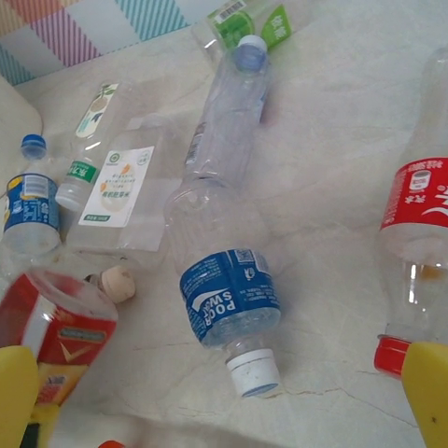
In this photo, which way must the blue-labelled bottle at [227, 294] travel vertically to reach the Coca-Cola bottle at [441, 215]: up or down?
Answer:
up
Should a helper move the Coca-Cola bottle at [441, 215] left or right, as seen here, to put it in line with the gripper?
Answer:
left
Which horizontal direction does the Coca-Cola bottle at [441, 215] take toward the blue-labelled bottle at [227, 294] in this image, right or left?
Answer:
left
